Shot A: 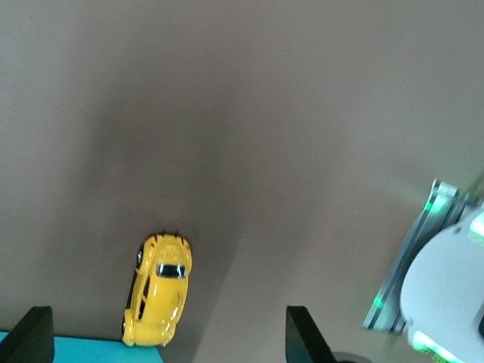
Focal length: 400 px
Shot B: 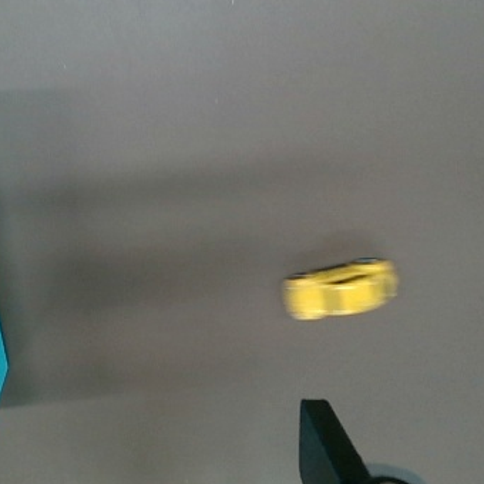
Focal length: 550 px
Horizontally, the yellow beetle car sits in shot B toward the right.
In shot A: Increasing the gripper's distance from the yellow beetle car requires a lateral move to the right.
